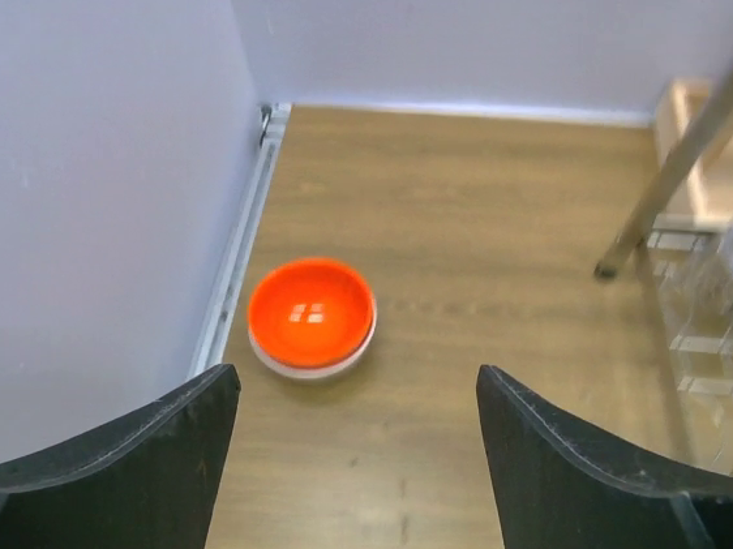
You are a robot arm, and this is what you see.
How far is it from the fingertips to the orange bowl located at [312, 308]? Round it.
0.35 meters.
